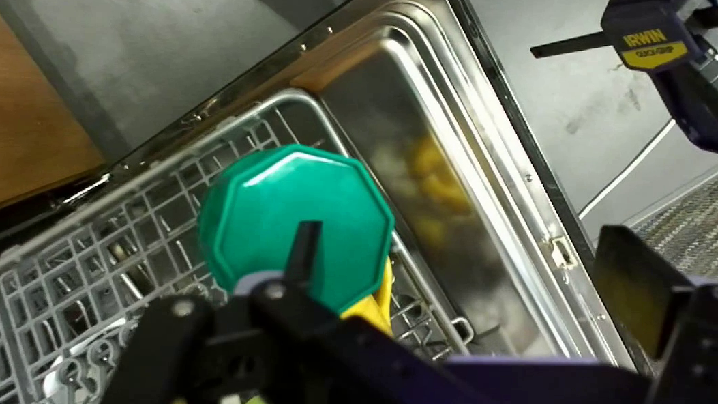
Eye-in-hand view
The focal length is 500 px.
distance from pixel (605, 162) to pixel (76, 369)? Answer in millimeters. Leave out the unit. 1090
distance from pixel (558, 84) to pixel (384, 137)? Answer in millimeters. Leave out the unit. 723
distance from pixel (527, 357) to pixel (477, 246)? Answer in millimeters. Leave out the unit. 125
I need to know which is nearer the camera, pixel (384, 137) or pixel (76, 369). pixel (76, 369)
